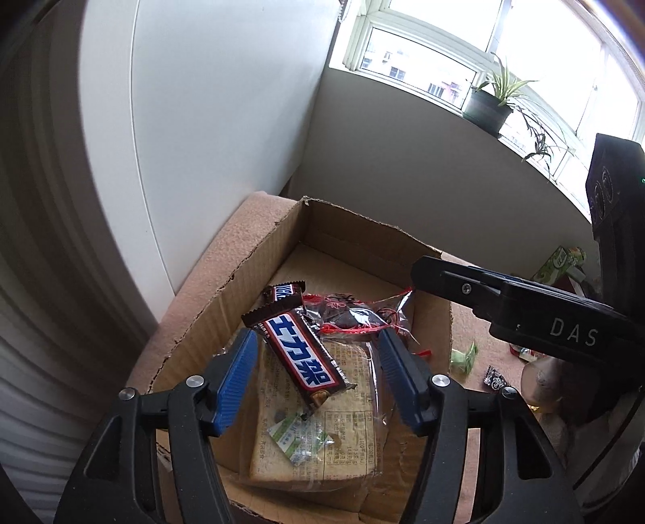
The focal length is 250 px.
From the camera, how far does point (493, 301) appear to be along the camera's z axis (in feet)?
0.29

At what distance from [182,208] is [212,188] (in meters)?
0.06

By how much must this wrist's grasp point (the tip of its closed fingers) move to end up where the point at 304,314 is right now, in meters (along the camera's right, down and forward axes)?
(-0.009, -0.002, 0.040)

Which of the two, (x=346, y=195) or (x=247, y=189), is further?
(x=346, y=195)

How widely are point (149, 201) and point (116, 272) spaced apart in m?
0.06

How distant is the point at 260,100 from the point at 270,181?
8.52 inches

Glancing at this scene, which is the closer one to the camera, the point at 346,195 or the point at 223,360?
the point at 223,360

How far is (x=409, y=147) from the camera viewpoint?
0.63m

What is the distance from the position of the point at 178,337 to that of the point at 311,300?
0.404 ft

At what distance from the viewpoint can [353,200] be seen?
2.590ft

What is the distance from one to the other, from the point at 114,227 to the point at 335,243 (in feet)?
0.72

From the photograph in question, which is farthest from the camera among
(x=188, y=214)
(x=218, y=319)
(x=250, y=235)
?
(x=250, y=235)

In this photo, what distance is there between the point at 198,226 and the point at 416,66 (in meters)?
1.34

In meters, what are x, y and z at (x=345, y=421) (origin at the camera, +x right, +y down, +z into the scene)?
(0.017, 0.097, 0.134)

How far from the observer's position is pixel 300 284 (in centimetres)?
22.8

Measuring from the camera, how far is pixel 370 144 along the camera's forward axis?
648mm

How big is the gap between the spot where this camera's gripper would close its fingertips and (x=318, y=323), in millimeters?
49

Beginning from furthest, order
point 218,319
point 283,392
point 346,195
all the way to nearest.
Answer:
1. point 346,195
2. point 218,319
3. point 283,392

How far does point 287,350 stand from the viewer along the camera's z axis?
13.9 centimetres

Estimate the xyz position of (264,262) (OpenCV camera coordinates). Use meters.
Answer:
(-0.046, -0.004, 0.213)

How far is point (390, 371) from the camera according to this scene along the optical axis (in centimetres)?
8.4

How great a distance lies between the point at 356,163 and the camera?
27.46 inches

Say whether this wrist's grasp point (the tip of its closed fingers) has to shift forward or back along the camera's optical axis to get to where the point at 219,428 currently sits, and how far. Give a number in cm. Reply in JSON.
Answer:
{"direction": "back", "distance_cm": 7.2}

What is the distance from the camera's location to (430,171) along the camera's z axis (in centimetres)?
66.2

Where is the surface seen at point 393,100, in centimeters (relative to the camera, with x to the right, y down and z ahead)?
(20.8, -45.5, 54.2)

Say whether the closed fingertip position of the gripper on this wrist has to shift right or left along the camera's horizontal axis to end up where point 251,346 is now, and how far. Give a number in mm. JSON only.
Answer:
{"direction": "left", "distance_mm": 29}

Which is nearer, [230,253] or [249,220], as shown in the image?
[230,253]
